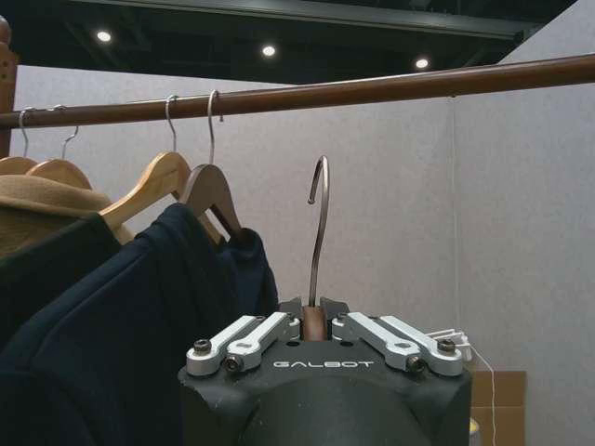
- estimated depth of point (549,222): 101.0cm
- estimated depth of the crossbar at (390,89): 31.3cm
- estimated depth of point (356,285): 187.9cm
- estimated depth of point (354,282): 188.1cm
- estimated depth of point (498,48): 327.4cm
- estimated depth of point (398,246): 191.4cm
